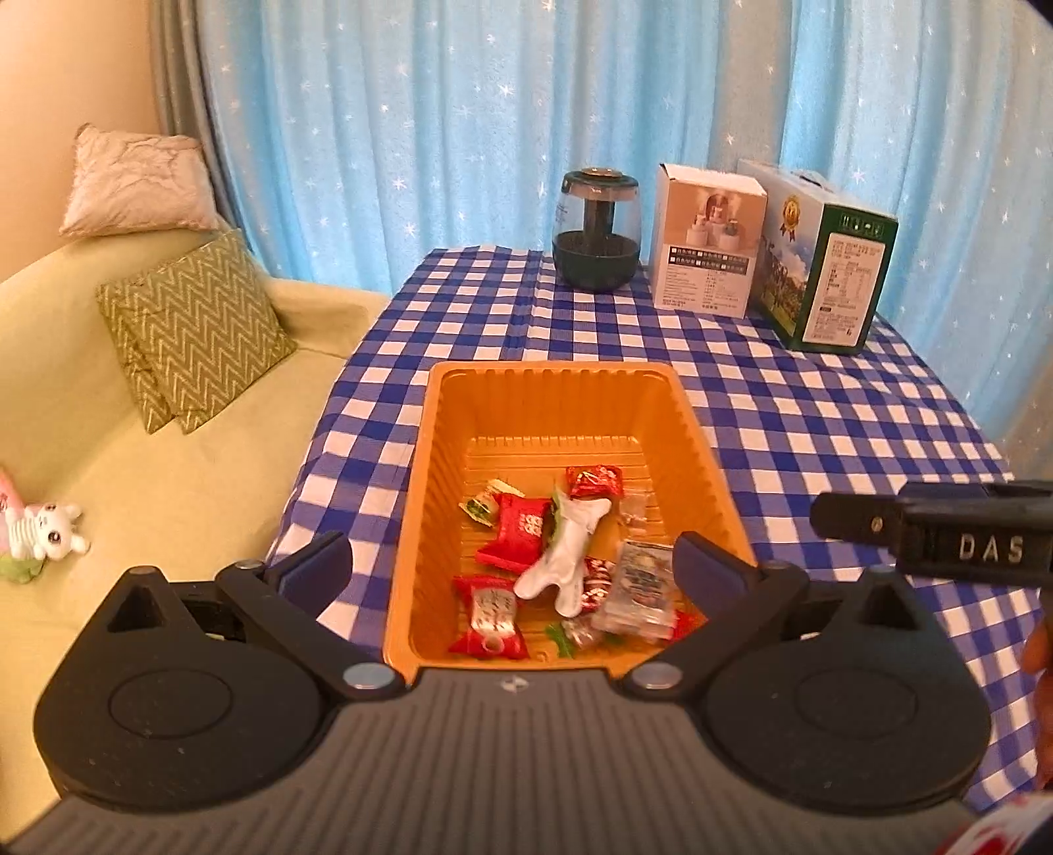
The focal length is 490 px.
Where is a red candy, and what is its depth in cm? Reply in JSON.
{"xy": [593, 480], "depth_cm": 38.3}
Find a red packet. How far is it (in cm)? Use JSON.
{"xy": [519, 529], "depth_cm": 33.8}
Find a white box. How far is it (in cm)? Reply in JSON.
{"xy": [707, 243], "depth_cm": 57.7}
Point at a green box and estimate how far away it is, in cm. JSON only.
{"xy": [829, 275], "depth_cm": 49.6}
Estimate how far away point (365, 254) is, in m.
1.17
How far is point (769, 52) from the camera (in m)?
0.53
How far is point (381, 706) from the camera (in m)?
0.05
